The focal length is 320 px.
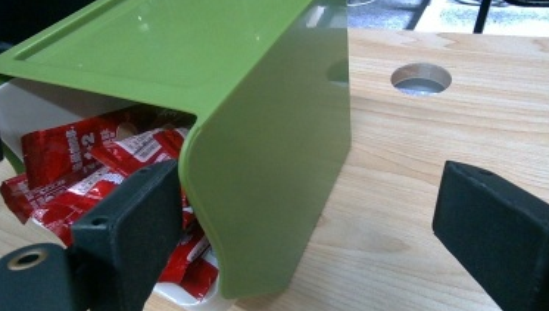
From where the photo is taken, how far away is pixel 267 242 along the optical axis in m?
0.140

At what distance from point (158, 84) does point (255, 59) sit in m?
0.033

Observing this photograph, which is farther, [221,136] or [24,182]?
[24,182]

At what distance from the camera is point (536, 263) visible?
62mm

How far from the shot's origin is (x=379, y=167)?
228 millimetres

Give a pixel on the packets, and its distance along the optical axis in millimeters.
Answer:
(97,170), 160 millimeters

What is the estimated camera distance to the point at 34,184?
0.147 metres

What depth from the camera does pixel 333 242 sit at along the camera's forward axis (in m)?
0.195

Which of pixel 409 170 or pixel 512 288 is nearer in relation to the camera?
pixel 512 288

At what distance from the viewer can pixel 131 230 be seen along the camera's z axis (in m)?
0.067

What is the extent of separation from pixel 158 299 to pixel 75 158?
0.318ft

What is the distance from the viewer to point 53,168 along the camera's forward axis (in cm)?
14.9

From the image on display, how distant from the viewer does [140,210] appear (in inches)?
2.76

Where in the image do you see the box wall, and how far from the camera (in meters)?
(274, 156), 0.130 meters

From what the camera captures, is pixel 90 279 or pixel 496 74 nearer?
pixel 90 279

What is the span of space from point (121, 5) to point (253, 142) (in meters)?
0.138

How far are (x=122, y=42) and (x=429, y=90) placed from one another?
0.259 m

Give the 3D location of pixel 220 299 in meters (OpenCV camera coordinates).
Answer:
(-0.021, 0.056, 0.123)

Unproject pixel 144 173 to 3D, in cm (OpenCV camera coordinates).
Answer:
(-3.4, 0.5, 8.5)
